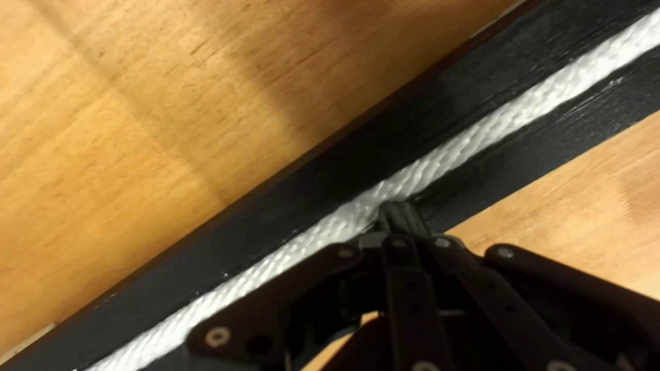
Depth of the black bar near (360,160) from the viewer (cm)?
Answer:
16.0 centimeters
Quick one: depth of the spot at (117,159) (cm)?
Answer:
21.5 centimeters
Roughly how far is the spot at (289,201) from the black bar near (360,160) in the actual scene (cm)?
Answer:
3.7 centimeters
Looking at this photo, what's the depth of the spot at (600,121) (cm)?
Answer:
15.6 centimeters
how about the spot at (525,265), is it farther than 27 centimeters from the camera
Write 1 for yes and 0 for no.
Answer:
0
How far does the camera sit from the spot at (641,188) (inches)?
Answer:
9.4 inches
